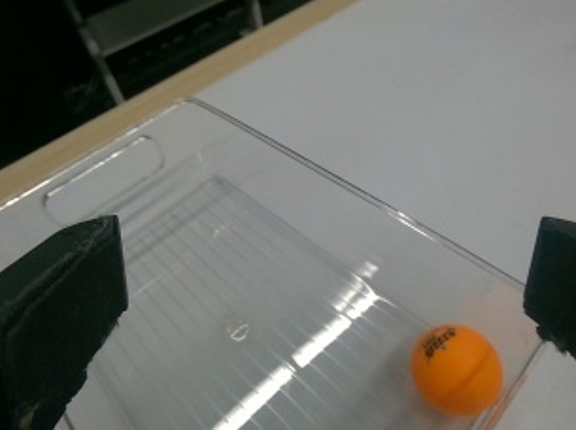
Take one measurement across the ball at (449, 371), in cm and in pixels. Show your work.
True size ≈ 3.9 cm
Edges: (410, 371), (503, 371)
Size in pixels = 503 − 410 = 93 px
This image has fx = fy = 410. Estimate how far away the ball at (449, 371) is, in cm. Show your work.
Depth = focal length × true size / size in pixels = 410 × 3.9 / 93 = 17.2 cm
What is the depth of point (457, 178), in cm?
31.2
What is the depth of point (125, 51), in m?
1.974
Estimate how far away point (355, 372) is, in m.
0.225
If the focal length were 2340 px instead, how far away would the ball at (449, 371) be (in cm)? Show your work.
Depth = focal length × true size / size in pixels = 2340 × 3.9 / 93 = 98.1 cm
